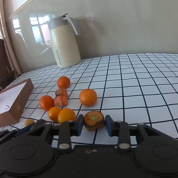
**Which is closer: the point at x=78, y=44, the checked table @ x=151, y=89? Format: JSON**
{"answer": "checked table @ x=151, y=89"}

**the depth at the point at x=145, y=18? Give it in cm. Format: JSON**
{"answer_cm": 38.1}

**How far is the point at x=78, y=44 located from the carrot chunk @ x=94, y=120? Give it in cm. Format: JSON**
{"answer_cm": 52.7}

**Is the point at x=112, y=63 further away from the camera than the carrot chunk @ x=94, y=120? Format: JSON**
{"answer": true}

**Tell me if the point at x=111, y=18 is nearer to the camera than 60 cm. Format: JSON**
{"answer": true}

